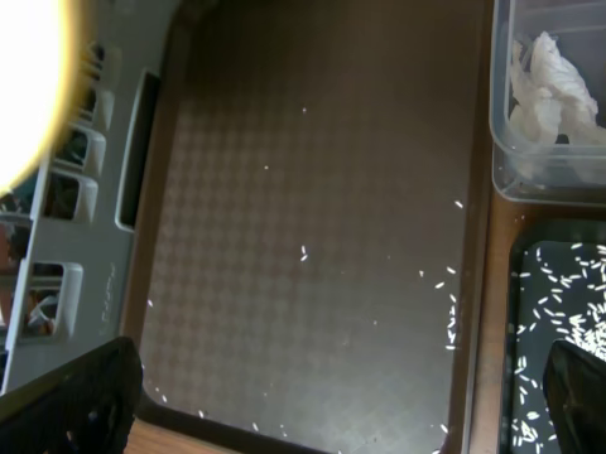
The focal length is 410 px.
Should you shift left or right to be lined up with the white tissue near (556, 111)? Right.
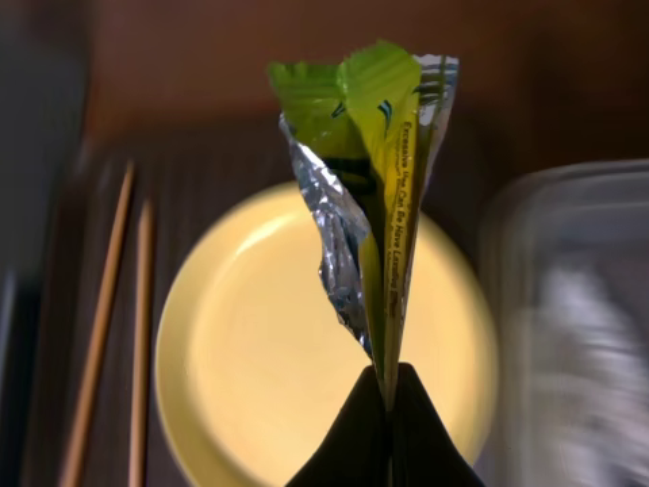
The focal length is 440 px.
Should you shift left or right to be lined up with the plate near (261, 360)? Left.
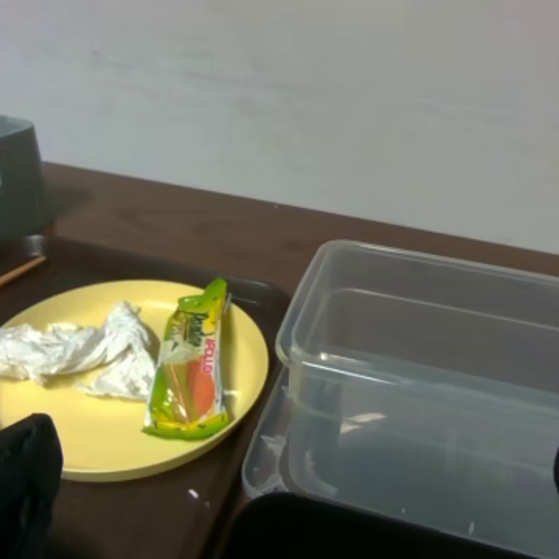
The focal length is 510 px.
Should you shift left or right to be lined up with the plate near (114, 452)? Left.
